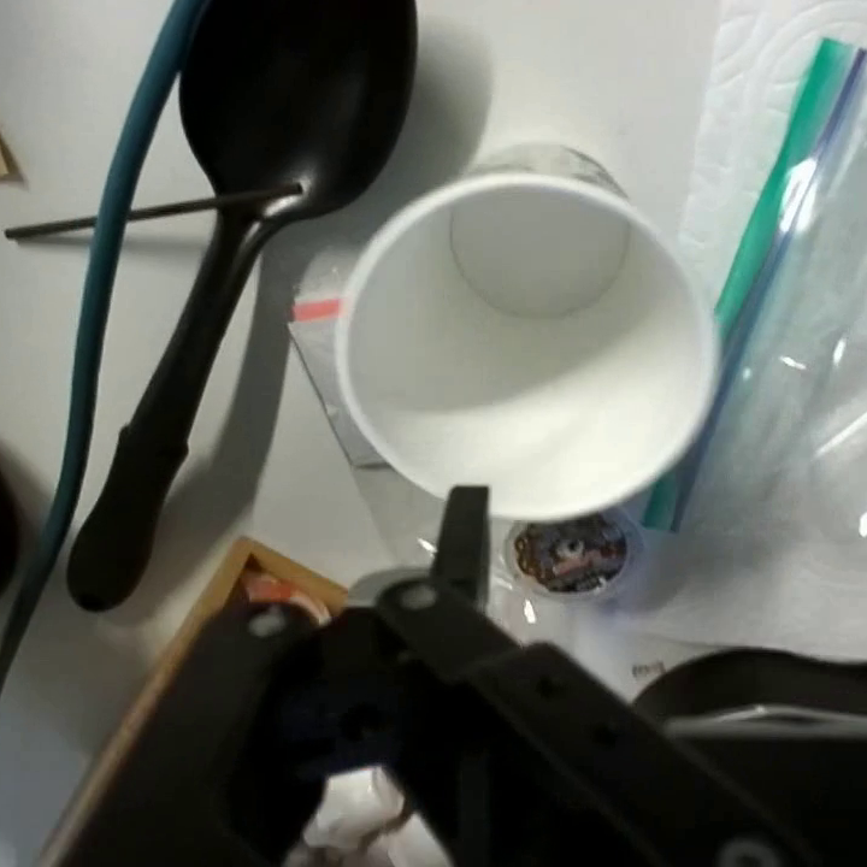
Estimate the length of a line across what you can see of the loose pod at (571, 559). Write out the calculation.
Actual size ≈ 4.8 cm
Edges: (509, 569), (642, 548)
Size in pixels = sqrt((642 - 509)^2 + (569 - 548)^2) = 135 px
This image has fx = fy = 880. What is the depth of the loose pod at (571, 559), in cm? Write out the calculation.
Distance from the camera = focal length * actual size / size in pixels = 880 * 4.8 / 135 = 31.3 cm
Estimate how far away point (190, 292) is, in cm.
30.0
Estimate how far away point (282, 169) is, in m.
0.28
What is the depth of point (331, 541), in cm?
37.0
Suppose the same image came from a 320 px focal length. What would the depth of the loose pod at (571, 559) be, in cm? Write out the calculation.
Distance from the camera = focal length * actual size / size in pixels = 320 * 4.8 / 135 = 11.4 cm
